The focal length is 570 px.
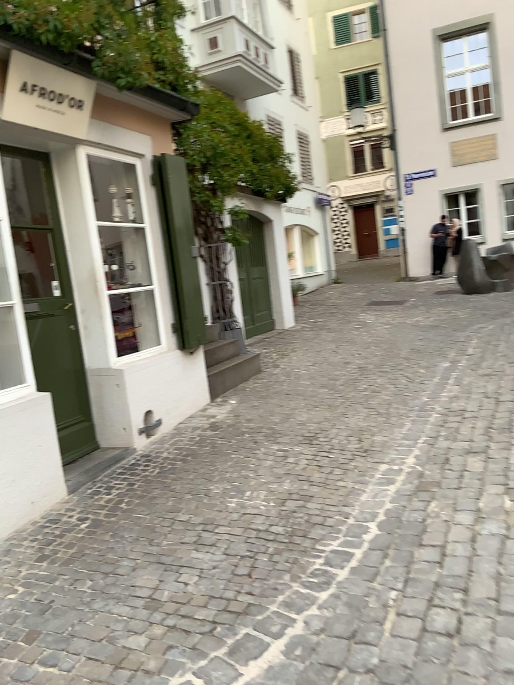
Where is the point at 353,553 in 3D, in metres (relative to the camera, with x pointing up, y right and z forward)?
(-0.99, 0.44, 2.66)

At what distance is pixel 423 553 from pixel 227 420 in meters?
2.55

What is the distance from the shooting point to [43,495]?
348 cm

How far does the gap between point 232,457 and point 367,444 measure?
3.17ft

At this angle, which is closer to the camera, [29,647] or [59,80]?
[29,647]

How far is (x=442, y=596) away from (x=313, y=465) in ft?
5.25

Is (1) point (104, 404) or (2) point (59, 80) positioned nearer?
(2) point (59, 80)

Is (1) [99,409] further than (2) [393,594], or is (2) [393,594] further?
(1) [99,409]

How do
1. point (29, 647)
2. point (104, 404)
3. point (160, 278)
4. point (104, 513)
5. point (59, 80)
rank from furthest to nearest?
point (160, 278), point (104, 404), point (59, 80), point (104, 513), point (29, 647)

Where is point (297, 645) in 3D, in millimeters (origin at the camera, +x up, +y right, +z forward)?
(-1104, 142, 2072)

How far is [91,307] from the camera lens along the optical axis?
4.38 meters

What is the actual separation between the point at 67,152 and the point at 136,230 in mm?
877

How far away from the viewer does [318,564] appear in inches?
102

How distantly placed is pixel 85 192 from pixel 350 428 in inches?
107

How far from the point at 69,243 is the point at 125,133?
1005mm

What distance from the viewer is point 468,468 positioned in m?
3.46

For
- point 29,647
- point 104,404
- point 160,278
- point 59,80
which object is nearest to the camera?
point 29,647

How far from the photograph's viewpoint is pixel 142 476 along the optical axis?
386 cm

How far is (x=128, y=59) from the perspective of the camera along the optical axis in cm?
386

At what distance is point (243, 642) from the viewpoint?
212 cm

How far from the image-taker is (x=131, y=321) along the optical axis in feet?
15.7

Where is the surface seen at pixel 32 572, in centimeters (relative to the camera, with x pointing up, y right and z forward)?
(-113, -110, 278)

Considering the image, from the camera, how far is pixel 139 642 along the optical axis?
2.18 metres
